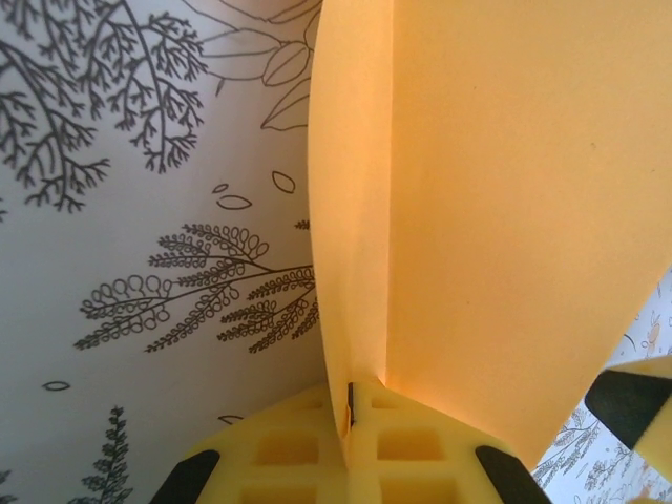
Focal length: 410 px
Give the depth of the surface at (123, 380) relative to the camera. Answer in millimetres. roughly 67 mm
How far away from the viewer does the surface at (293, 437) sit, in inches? roughly 2.7 in
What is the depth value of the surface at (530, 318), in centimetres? roughly 9.4 cm
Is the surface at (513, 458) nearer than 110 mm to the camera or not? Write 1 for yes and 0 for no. 1
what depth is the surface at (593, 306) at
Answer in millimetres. roughly 94 mm
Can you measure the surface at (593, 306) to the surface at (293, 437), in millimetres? roughly 73 mm
